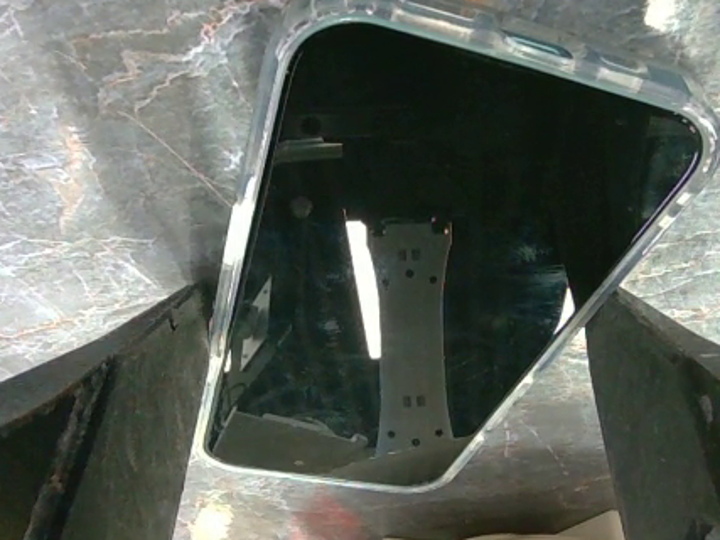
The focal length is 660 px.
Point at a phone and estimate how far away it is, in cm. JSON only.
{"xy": [464, 169], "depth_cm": 11.1}
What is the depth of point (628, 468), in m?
0.12
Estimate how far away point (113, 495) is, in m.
0.09
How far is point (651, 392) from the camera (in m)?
0.11
